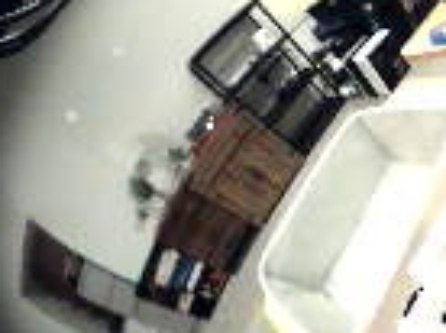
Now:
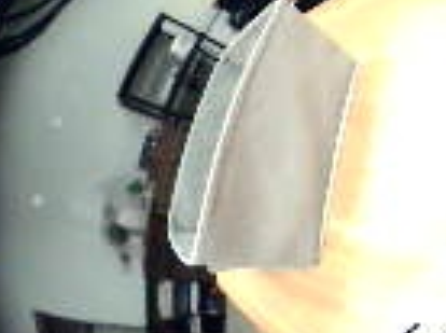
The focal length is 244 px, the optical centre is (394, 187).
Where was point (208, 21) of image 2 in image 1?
[295, 22]
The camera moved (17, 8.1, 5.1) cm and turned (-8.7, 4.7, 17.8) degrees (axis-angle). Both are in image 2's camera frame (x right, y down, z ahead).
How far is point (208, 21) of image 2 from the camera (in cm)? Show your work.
Match in image 1: (295, 22)
Lens distortion: too large to triangulate
Depth by eye ≈ 196.9 cm
